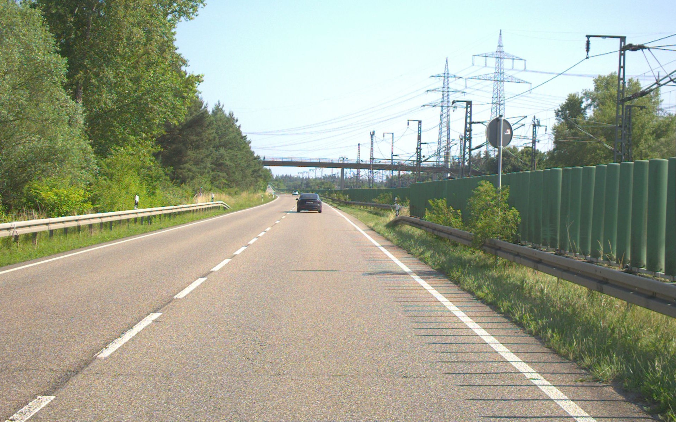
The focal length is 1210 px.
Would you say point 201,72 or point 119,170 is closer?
point 119,170

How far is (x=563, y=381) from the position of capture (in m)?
9.93

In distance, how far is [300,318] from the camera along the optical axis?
14.4 meters

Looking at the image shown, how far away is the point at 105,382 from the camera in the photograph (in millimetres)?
9615

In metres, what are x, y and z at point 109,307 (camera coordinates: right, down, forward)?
(-2.93, 1.29, 15.58)

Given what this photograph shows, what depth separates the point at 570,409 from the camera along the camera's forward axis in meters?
8.54

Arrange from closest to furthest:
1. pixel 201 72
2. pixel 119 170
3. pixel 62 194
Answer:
pixel 62 194 → pixel 119 170 → pixel 201 72

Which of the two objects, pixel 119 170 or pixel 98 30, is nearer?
pixel 119 170

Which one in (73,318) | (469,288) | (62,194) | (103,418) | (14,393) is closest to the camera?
(103,418)

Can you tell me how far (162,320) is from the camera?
14.0 meters

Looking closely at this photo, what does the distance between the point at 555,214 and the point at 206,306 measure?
6.06 meters

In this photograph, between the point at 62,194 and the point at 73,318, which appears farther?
the point at 62,194

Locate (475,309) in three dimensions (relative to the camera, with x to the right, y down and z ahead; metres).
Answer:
(1.83, 1.34, 15.84)

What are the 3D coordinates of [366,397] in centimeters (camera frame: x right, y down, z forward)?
(23, 141, 899)

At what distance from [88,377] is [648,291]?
18.8 feet

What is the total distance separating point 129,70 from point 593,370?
5979 centimetres

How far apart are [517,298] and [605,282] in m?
2.14

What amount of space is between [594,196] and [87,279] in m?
8.80

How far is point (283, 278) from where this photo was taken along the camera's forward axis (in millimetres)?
20934

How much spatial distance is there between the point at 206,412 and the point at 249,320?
6.00 m

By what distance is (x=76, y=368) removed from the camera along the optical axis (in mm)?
10348

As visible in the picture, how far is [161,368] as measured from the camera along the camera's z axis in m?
10.3

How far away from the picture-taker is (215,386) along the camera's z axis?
949 centimetres
